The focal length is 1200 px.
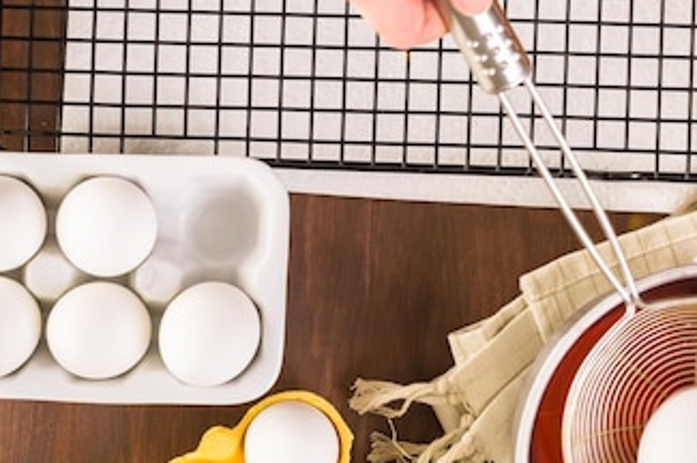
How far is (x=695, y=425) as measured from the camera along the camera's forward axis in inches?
24.8

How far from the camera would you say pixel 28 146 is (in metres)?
0.76

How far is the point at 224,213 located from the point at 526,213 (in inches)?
7.6

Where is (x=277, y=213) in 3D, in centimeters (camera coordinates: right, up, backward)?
(-4, 1, -69)

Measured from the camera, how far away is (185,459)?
2.31 ft

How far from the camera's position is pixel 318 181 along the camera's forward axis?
761 millimetres

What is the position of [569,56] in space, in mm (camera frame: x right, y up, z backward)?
(136, 108, -741)

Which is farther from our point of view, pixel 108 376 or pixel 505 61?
pixel 108 376

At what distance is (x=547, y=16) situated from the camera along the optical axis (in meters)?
0.75

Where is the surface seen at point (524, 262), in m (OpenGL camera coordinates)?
(0.11, -0.02, -0.77)

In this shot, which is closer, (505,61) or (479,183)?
(505,61)

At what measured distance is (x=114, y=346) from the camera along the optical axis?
67cm

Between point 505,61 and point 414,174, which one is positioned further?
point 414,174

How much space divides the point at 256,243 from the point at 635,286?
236 millimetres

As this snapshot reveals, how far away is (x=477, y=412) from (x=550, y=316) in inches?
3.0

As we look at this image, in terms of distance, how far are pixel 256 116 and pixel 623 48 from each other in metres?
0.23

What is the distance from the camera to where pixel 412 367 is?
0.77 meters

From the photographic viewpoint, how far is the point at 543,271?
0.74m

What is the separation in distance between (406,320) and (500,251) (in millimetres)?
75

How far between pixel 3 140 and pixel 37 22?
78mm

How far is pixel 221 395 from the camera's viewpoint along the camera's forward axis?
0.68m
